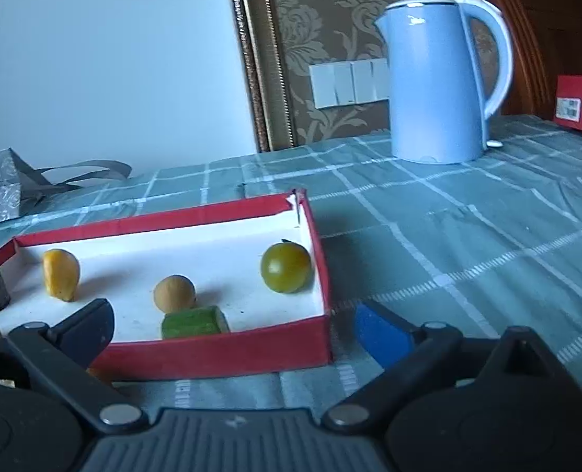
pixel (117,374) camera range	20 centimeters
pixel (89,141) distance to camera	74 centimeters
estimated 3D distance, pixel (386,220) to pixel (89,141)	66 centimeters
